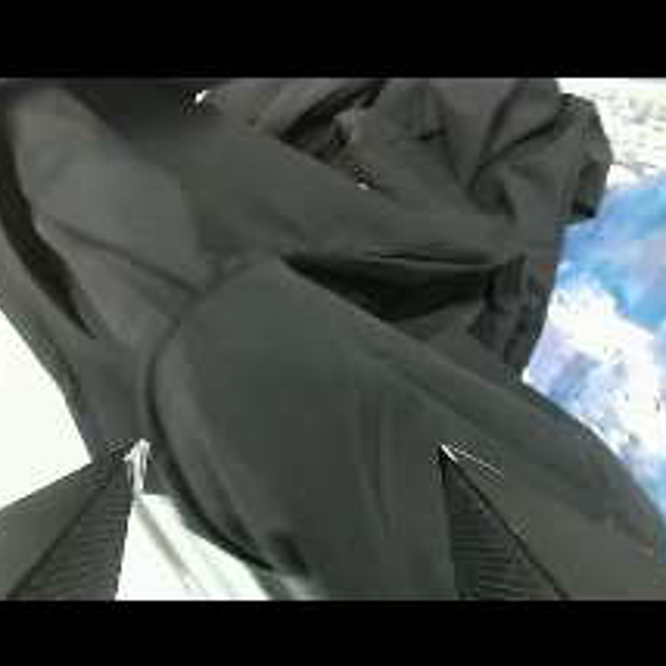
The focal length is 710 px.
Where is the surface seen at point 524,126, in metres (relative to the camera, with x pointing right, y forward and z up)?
(0.120, 0.468, 0.130)

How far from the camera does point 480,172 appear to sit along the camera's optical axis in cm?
46.9

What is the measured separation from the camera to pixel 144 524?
509 millimetres

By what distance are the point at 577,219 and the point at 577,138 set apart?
0.159 ft

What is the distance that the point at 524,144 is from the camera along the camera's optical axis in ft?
1.542

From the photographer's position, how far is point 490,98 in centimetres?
47.1

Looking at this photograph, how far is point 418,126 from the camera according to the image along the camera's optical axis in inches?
19.01

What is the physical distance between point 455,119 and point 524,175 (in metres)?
0.059

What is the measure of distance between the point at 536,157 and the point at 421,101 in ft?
0.285

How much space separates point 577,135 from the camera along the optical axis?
0.457 m

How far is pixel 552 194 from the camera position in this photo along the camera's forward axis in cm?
44.9

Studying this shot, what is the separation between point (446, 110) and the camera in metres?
0.482

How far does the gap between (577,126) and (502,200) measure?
0.063 meters

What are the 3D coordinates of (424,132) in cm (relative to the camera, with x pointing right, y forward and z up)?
(6.0, 48.2, 13.1)

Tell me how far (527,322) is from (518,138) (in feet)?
0.396

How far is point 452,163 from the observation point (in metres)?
0.475

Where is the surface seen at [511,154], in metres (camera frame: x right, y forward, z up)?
(0.112, 0.468, 0.113)
